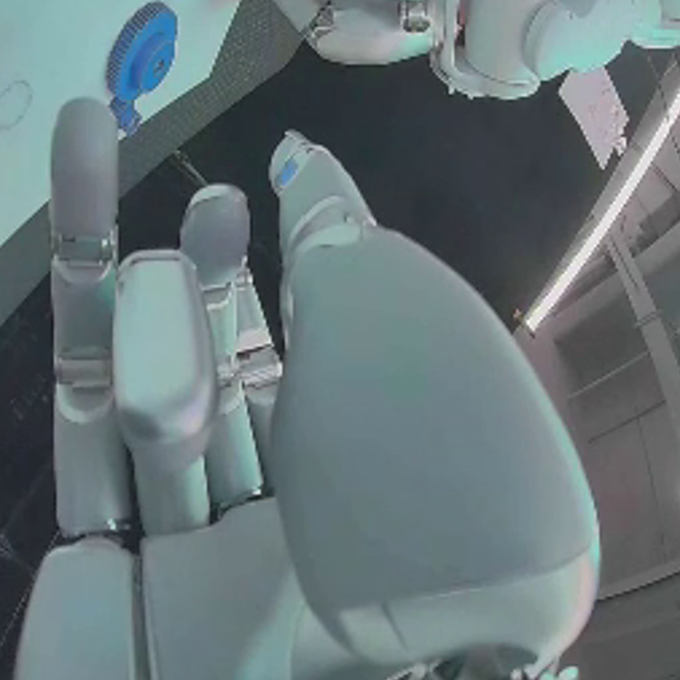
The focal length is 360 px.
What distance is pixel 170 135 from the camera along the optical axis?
0.375 metres

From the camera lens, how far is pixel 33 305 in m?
0.639

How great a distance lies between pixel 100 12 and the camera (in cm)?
13.8

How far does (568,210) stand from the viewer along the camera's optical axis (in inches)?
42.90

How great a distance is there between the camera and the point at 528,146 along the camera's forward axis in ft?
3.247

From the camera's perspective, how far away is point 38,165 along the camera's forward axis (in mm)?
170

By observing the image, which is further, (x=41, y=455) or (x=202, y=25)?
(x=41, y=455)

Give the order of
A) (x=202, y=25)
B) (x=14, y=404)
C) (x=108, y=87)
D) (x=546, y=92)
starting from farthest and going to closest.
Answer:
1. (x=546, y=92)
2. (x=14, y=404)
3. (x=202, y=25)
4. (x=108, y=87)

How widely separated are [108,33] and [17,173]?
0.289 feet

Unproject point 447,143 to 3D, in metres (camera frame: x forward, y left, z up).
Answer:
(0.991, -0.327, 0.463)

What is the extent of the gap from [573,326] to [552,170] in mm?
2509

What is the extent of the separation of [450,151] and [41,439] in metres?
1.218

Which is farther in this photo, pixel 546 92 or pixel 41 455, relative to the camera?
pixel 546 92

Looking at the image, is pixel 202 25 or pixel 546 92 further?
pixel 546 92

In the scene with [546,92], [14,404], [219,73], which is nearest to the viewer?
[219,73]

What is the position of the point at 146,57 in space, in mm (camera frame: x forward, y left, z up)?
(184, 127, 143)

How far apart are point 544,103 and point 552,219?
32.3cm

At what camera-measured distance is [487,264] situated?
117.5 centimetres

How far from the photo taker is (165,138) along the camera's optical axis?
36.7cm

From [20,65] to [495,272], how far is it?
128.7 cm

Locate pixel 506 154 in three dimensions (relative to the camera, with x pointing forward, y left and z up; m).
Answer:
(1.005, -0.529, 0.451)

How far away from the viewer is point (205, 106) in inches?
16.77

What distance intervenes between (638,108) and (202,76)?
146.0 cm
